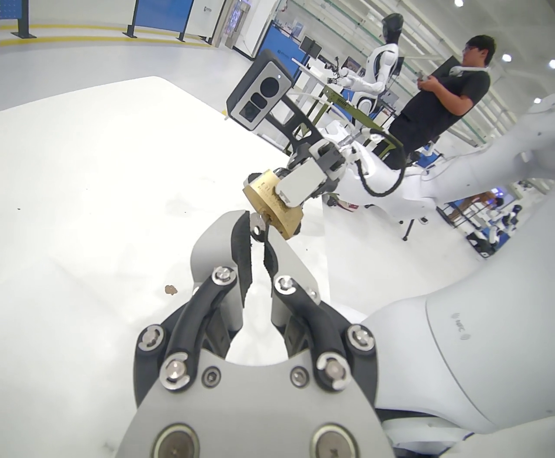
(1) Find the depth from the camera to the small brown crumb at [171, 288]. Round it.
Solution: 0.24 metres
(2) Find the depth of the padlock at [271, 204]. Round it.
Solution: 0.14 metres
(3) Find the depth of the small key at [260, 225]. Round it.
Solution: 0.13 metres
